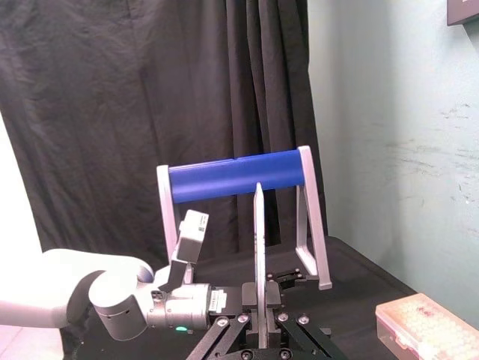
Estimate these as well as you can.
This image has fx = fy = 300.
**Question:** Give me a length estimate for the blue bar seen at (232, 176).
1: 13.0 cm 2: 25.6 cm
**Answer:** 2

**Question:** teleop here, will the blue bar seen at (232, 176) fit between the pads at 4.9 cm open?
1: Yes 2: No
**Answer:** 2

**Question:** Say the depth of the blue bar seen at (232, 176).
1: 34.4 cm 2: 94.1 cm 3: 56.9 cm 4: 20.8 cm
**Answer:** 3

